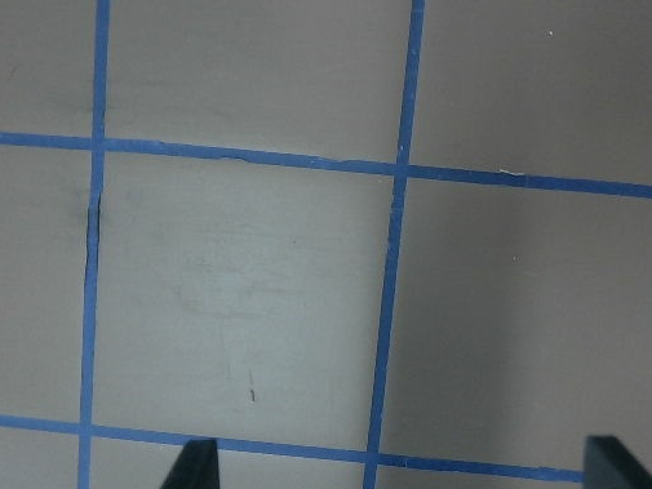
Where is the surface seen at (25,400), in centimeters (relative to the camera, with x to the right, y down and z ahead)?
(-25.1, 13.1, 51.3)

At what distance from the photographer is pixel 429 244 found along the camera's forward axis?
0.472m

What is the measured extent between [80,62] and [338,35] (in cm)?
20.3

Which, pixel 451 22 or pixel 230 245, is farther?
pixel 230 245

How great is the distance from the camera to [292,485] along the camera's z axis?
0.506 meters

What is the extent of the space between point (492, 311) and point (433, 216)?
0.298 feet

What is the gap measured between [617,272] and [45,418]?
19.06 inches

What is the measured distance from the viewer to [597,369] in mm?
475

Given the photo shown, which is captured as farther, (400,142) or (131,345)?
(131,345)

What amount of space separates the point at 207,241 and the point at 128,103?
0.124 m

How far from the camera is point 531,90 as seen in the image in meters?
0.451

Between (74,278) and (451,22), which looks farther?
(74,278)

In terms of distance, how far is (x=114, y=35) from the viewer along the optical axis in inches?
18.44

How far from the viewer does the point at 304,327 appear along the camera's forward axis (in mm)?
488

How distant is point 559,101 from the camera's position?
45.0 cm

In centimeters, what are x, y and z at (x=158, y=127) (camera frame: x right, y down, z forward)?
(-13.2, -9.3, 47.5)

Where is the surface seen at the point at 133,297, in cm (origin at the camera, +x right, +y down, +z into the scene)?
(-15.6, 4.3, 49.4)

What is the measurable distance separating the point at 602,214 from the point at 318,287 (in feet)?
0.759

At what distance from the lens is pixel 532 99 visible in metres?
0.452

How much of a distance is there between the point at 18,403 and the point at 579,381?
464mm

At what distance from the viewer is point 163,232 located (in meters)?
0.486
